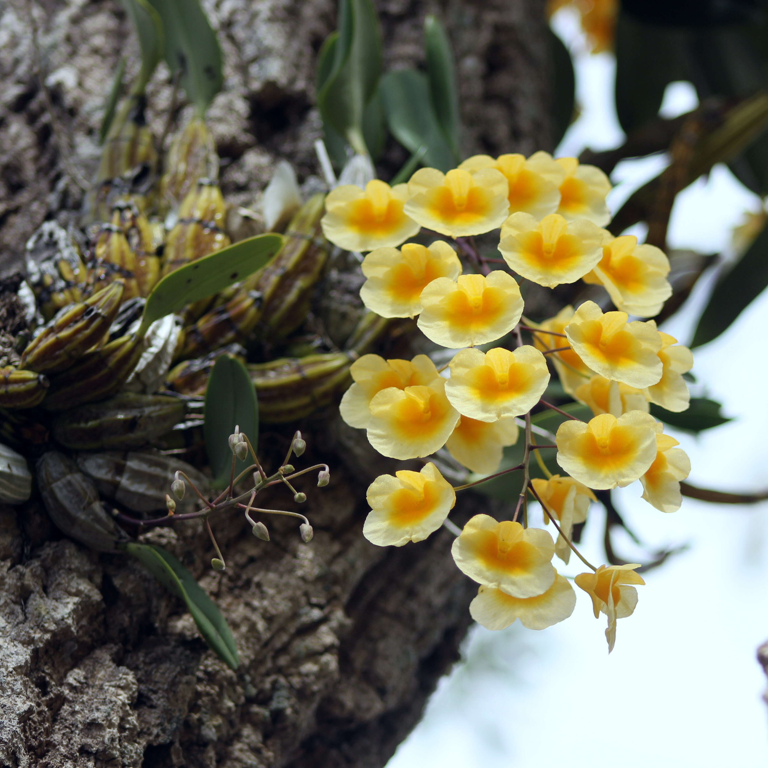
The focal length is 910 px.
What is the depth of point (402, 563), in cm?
42.4
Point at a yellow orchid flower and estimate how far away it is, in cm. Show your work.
Location: (470, 309)
Edges: (418, 320), (520, 298)
Size in the image = √((520 − 418)² + (320 − 298)²) = 104 px
True size ≈ 3.2 cm
Distance = focal length × true size ÷ size in the image = 910 × 3.2 ÷ 104 = 28.0 cm
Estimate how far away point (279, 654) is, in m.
0.34
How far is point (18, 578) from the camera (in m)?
0.30
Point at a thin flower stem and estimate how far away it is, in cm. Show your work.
Location: (560, 531)
Edges: (528, 486), (594, 572)
Size in the image = √((594 − 528)² + (572 − 486)²) = 108 px
True size ≈ 3.4 cm
Distance = focal length × true size ÷ size in the image = 910 × 3.4 ÷ 108 = 28.6 cm
